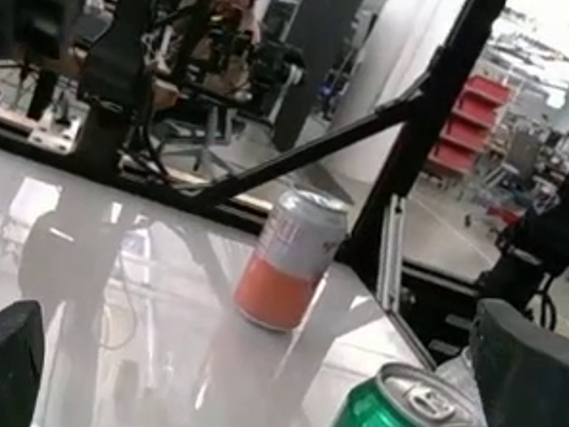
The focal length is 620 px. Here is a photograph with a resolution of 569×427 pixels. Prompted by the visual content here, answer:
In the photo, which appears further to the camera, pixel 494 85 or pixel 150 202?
pixel 494 85

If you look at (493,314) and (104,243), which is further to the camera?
(104,243)

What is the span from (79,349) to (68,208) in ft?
0.844

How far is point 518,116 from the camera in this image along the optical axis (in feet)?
15.028

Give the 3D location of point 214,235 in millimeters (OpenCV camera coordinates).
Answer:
(-87, 27, 755)

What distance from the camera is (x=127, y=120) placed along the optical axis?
2.414 feet

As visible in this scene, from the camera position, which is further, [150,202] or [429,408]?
[150,202]

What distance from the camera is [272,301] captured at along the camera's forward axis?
1.843 feet

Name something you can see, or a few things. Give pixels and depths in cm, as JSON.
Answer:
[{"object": "table", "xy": [141, 337], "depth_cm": 46.6}]

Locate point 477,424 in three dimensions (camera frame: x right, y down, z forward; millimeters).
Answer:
(80, 89, 272)

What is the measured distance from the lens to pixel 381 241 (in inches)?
32.72

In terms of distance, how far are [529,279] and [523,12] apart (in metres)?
4.169

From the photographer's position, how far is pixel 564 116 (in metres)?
4.493

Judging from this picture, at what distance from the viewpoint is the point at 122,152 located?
755 mm

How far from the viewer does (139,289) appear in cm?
54.0

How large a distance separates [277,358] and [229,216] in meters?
0.304

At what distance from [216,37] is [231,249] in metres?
1.863

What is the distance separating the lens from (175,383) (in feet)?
1.411
